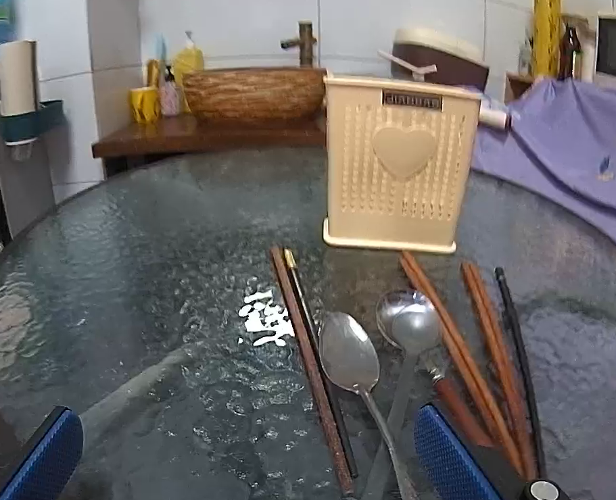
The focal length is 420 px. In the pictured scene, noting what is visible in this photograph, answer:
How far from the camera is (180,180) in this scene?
0.593 metres

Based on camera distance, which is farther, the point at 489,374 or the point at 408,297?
the point at 408,297

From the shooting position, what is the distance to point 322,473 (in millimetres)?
181

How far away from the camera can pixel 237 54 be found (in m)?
1.251

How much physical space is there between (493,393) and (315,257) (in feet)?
0.670

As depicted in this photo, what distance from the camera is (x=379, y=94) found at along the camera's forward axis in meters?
0.334

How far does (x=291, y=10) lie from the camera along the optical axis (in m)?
1.201

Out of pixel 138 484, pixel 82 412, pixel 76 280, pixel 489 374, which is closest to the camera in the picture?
pixel 138 484

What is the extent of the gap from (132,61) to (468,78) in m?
1.025

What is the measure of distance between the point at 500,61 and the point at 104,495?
162.8 centimetres

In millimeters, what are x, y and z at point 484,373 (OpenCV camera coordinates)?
(119, 78, 248)

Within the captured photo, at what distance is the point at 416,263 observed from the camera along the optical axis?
0.362 m

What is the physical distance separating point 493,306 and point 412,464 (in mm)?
180

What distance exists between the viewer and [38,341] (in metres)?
0.253

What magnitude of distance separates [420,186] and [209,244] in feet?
0.692

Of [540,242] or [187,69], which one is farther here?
[187,69]

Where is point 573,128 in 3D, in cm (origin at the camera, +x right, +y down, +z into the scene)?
(72.1, -33.8, 91.8)

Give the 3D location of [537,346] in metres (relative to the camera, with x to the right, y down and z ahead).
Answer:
(0.178, 0.068, 0.276)

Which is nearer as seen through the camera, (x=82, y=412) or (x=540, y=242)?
(x=82, y=412)

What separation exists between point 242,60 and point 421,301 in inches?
48.02

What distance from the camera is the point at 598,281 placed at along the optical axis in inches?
14.71

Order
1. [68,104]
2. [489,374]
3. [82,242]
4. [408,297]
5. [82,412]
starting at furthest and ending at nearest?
[68,104], [82,242], [408,297], [489,374], [82,412]

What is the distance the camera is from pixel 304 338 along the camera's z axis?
0.902 feet
